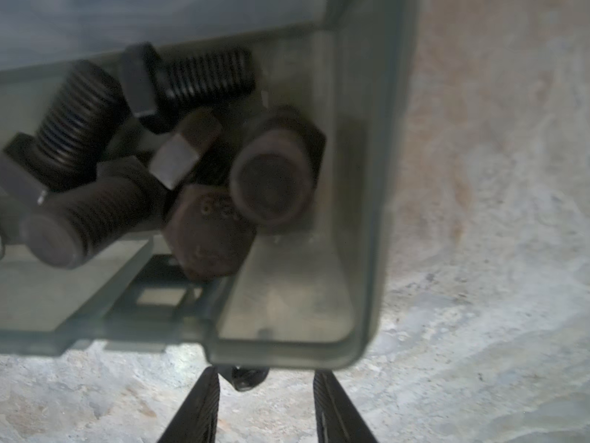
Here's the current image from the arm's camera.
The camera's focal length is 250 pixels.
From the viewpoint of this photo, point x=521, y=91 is 8 centimeters away.
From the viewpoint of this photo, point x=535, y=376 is 12 centimeters away.
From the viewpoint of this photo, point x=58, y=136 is 7 centimeters away.
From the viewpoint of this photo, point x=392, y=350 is 12 centimeters away.
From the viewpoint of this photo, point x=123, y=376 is 14 centimeters away.
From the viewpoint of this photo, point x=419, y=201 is 9 centimeters away.
